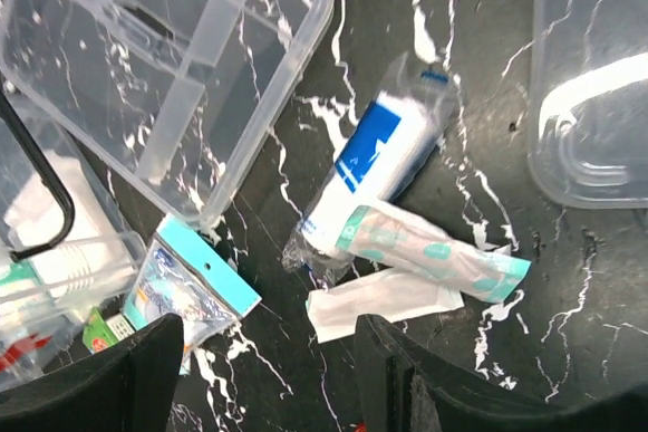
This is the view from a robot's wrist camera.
Operator: Pushed sideways the long way to the frame's border, which border does the lid at (589, 56) hit, right or left? Return JSON.
Robot: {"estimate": "left"}
Operator: If I nudge the teal foil packet at (384, 233) closer to the lid at (589, 56), which way does it travel in the photo, right or left? Return JSON.
Robot: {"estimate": "right"}
Operator: Taking the top-left corner as the origin, which would have the minimum y pixel coordinate, the lid at (589, 56) or the teal foil packet at (384, 233)? Return JSON.
Robot: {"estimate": "the lid"}
Operator: If I widen the canvas only on the side where the teal foil packet at (384, 233) lies relative to the gripper, do I extend the left or right edge? Return JSON.
Robot: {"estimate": "right"}
